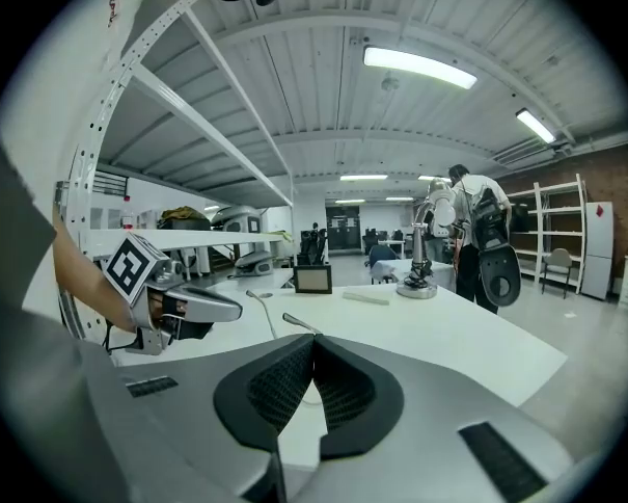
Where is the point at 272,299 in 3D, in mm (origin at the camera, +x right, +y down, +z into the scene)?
(-157, 181, 566)

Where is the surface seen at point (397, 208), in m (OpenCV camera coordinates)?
(2.455, -1.290, 4.248)

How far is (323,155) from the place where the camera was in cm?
317.3

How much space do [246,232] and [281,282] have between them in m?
0.500

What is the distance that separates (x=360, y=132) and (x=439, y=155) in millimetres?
2183

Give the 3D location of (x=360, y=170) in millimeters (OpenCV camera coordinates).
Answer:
(1235, -2151, 3833)

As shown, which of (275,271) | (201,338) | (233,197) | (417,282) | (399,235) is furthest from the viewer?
(399,235)

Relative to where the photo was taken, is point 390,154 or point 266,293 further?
point 390,154

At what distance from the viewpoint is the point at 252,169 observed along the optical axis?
2.870ft

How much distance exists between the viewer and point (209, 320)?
0.573ft

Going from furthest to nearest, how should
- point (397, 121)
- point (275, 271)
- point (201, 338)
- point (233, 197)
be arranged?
point (397, 121) → point (275, 271) → point (233, 197) → point (201, 338)

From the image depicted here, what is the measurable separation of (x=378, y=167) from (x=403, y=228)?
6.187 feet

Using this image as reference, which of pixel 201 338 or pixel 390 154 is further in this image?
pixel 390 154

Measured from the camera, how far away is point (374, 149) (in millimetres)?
2881

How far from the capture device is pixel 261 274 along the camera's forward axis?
61.89 inches

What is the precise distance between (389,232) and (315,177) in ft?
8.675

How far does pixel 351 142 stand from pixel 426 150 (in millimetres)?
1726

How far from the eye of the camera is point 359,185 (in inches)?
161.89

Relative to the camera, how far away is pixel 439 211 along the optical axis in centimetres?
28.9

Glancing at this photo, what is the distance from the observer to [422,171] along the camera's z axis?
3.745 m

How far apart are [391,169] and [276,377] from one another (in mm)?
4954

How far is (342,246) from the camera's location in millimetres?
4316
